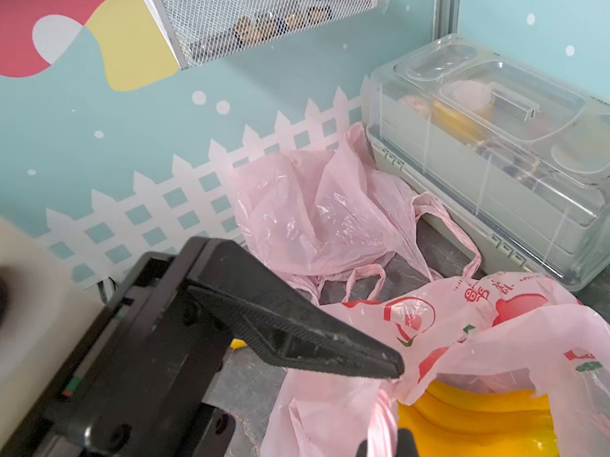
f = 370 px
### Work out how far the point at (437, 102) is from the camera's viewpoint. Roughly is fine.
51 cm

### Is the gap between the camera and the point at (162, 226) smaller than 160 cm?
yes

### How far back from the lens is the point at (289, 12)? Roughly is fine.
45 cm

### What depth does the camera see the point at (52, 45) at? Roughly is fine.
51 cm

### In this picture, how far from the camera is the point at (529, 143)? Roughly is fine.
41 cm

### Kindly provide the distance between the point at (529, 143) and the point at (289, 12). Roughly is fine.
31 cm

